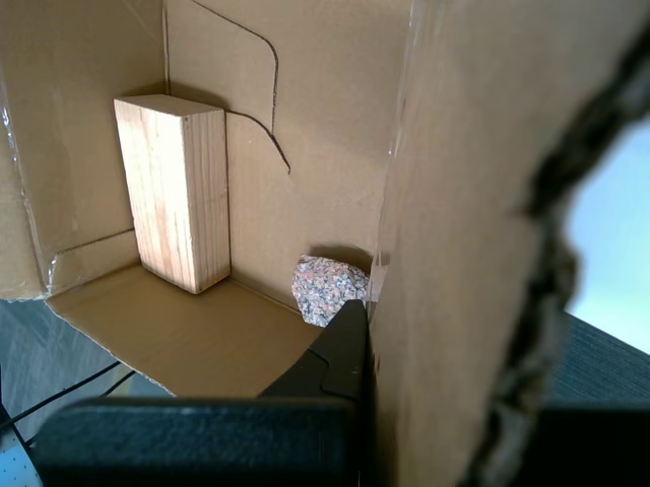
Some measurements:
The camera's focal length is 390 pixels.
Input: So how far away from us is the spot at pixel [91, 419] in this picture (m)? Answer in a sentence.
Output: The depth of the spot at pixel [91, 419] is 0.035 meters.
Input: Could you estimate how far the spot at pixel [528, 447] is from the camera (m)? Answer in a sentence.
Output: The distance between the lens and the spot at pixel [528, 447] is 0.037 meters.
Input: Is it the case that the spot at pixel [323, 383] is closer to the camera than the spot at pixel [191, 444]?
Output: no
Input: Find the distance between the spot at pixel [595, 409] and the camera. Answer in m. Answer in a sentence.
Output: The image puts the spot at pixel [595, 409] at a depth of 0.035 meters.
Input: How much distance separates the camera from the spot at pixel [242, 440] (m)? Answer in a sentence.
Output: The spot at pixel [242, 440] has a depth from the camera of 0.036 meters.
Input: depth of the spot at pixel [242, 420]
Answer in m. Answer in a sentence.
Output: In camera coordinates, the spot at pixel [242, 420] has a depth of 0.035 meters.
